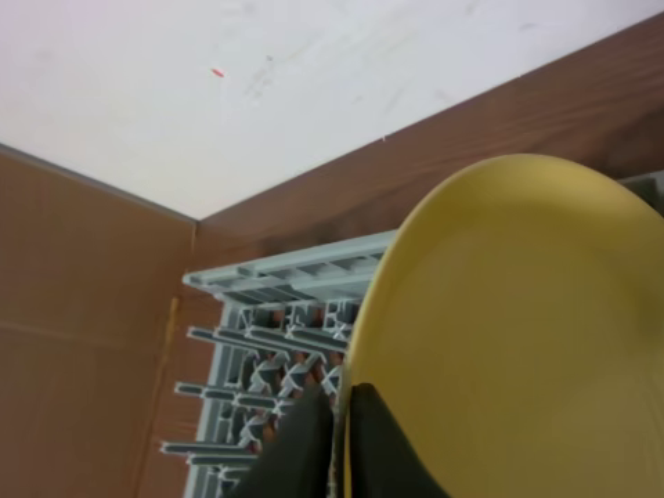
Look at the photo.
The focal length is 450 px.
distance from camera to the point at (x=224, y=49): 15.0 inches
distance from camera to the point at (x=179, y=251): 29.1 inches
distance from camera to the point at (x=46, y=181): 24.7 inches
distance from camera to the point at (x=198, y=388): 17.2 inches
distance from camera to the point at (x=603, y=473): 5.5 inches
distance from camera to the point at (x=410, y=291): 4.8 inches
